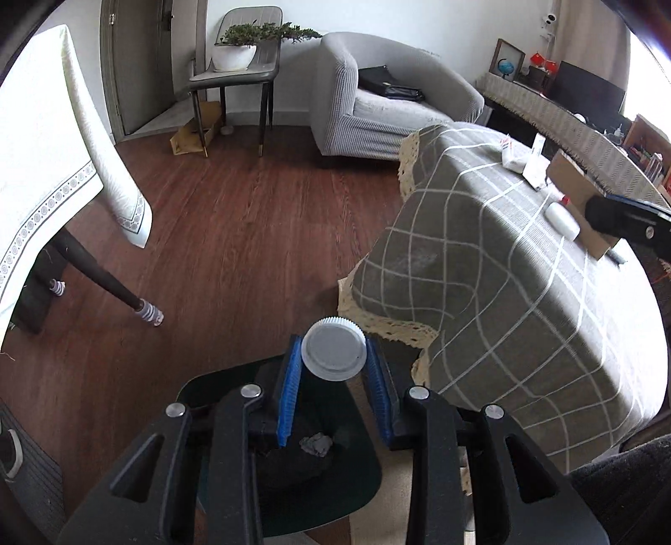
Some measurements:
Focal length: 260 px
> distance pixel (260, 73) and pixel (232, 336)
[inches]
Approximately 41.3 inches.
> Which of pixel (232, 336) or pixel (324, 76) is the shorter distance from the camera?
Pixel (232, 336).
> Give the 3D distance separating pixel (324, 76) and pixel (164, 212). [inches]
Approximately 32.5 inches.
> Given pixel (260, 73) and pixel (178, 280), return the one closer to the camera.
Pixel (178, 280).
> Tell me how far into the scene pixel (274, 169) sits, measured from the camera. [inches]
Approximately 41.7 inches.
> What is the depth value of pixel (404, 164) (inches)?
Approximately 12.3 inches.
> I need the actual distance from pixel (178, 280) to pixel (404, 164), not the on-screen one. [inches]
Approximately 26.6 inches.
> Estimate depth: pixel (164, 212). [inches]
Approximately 32.7 inches.
